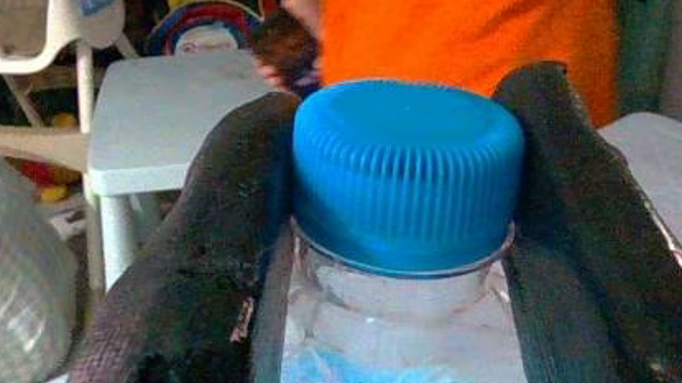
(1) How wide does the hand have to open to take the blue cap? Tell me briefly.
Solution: Best guess: 27 mm.
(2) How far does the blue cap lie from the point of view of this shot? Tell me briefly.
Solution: Approximately 75 mm.
